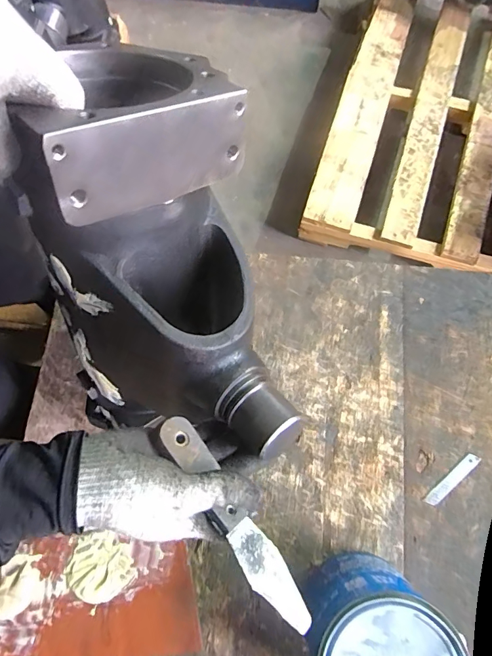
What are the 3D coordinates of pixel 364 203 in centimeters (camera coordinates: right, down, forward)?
(36.2, -38.3, 128.6)

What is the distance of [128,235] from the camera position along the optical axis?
33.3 cm

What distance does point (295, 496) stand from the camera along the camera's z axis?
626 millimetres

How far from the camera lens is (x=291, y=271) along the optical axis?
71.2cm

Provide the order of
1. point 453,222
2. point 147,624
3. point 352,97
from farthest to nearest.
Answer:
point 352,97
point 453,222
point 147,624

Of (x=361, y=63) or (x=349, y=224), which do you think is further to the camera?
(x=361, y=63)

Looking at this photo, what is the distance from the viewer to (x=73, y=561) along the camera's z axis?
23.68 inches

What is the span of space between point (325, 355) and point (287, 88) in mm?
1157

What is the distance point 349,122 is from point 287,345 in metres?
0.871

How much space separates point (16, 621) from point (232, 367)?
53.3cm

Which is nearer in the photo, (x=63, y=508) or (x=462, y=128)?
(x=63, y=508)

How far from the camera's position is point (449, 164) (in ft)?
4.332

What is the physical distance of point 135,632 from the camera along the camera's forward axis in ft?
1.898

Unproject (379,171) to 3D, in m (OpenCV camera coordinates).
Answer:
(0.418, -0.491, 1.316)

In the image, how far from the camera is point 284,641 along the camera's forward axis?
1.888 feet

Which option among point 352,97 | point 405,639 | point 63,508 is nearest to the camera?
point 63,508

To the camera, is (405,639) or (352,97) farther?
(352,97)

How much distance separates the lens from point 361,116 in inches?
48.48

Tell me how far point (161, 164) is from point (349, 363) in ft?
1.510

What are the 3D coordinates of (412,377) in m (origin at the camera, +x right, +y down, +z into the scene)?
(0.260, 0.077, 0.661)

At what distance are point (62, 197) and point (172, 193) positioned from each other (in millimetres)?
84

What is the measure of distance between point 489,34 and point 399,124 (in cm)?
45.1

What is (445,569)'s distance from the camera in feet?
1.950
